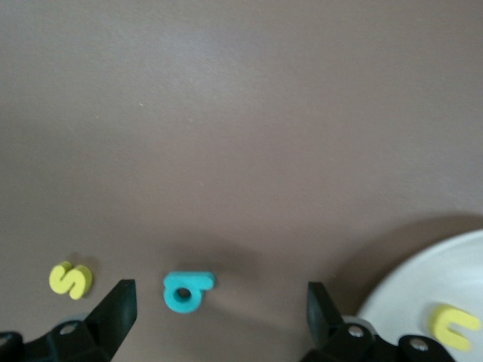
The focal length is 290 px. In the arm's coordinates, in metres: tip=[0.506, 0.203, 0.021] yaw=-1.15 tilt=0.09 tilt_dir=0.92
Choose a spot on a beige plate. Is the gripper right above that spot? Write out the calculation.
Beige plate: pixel (423, 294)
Where the gripper would land: (228, 270)
Error right in the image ≈ 0.124 m
Error up in the image ≈ -0.014 m
Image right, in the arm's axes = (cos(yaw), sin(yaw)) = (cos(-1.15), sin(-1.15)) = (0.408, -0.913)
Image up, in the arm's axes = (-sin(yaw), cos(yaw)) = (0.913, 0.408)
Move = error right × image right + error up × image up = 0.124 × (0.408, -0.913) + (-0.014) × (0.913, 0.408) = (0.038, -0.119) m
Goal = tip + move = (0.506, 0.203) + (0.038, -0.119) = (0.544, 0.084) m
Distance to move = √(0.038² + (-0.119)²) = 0.125 m
Lined up (within 0.02 m)? 0.125 ≥ 0.02, so no
